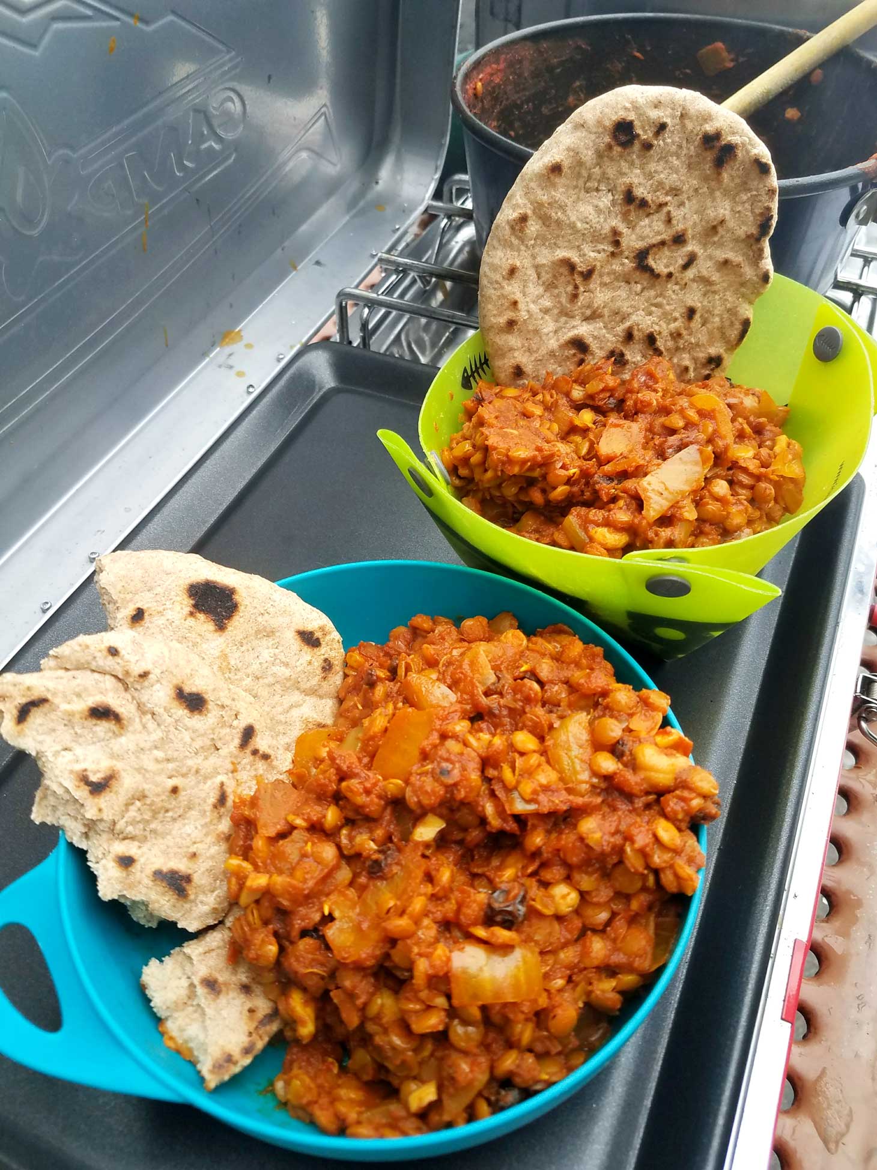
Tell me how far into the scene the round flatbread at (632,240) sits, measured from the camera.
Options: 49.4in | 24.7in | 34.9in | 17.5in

17.5in

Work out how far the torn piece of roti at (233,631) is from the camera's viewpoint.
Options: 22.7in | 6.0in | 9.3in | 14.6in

14.6in

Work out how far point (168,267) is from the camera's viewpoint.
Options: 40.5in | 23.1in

23.1in

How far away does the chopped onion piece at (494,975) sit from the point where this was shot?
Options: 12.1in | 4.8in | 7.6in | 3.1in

12.1in

